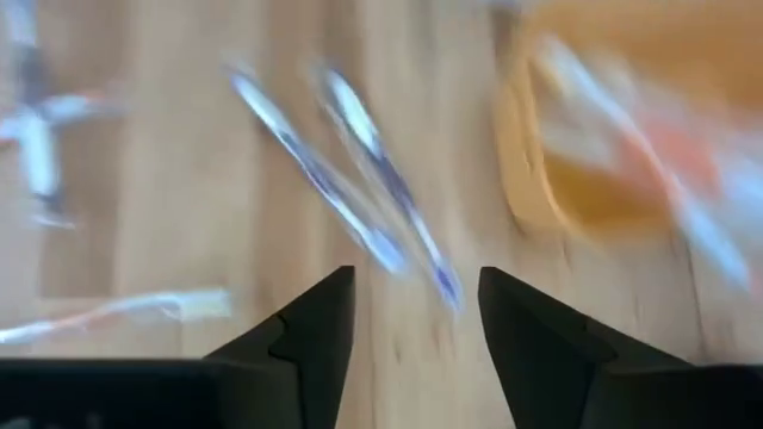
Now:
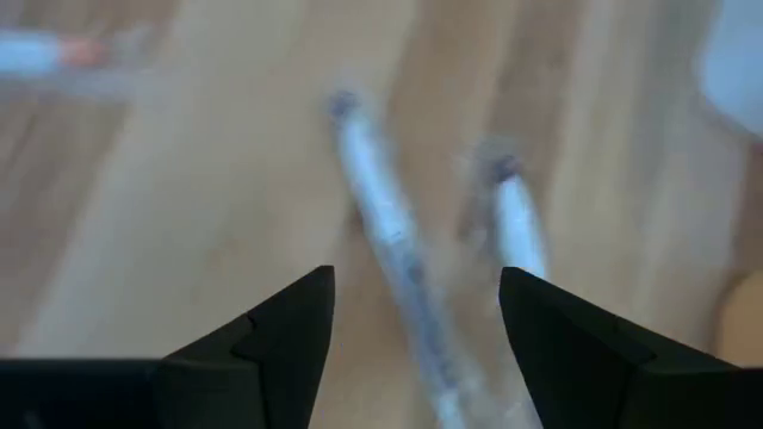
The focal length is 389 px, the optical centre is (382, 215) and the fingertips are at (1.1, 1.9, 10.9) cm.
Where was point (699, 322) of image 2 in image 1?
[481, 130]
